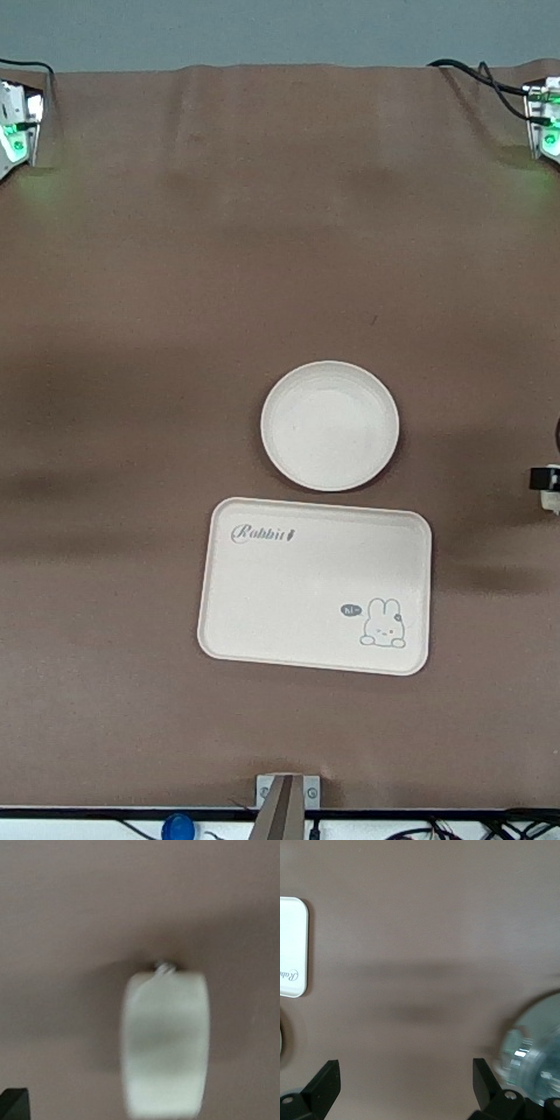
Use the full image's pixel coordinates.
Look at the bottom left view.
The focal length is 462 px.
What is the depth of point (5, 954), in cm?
21.7
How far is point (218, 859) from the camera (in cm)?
20.4
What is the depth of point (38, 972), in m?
0.222
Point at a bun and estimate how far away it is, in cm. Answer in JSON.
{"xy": [164, 1043], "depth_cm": 19.3}
